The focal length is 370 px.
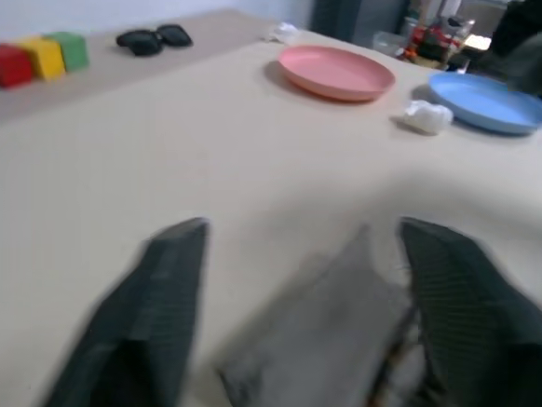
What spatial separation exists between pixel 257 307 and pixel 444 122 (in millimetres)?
383

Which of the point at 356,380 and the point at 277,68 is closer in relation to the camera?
the point at 356,380

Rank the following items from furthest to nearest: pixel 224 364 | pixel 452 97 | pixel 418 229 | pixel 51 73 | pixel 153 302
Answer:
pixel 452 97 > pixel 51 73 > pixel 224 364 > pixel 418 229 > pixel 153 302

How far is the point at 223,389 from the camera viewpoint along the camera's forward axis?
0.194 meters

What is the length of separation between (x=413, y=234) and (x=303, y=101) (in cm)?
44.3

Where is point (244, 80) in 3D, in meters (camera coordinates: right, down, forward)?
(-0.040, -0.185, 0.549)

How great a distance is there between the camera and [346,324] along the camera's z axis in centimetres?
23.9

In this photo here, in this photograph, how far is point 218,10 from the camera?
0.843 m

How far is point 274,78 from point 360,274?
39.0cm

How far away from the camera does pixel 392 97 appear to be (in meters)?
0.581

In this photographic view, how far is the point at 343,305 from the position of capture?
24.9cm

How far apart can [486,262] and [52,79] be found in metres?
0.542

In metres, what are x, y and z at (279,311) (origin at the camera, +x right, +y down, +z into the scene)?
(0.006, 0.070, 0.238)

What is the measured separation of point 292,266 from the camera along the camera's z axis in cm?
27.1

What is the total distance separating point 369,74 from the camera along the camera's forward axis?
619mm

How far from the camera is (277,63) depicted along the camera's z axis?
2.051 ft

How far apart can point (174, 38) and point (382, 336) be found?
579mm

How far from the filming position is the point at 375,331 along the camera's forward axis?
0.783 ft

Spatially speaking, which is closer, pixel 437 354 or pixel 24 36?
pixel 437 354

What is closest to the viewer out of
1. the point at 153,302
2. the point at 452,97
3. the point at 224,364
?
the point at 153,302

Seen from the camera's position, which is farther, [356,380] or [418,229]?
[356,380]

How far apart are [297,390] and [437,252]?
0.492ft

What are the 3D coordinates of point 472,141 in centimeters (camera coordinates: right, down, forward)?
(27.8, -8.6, 50.2)
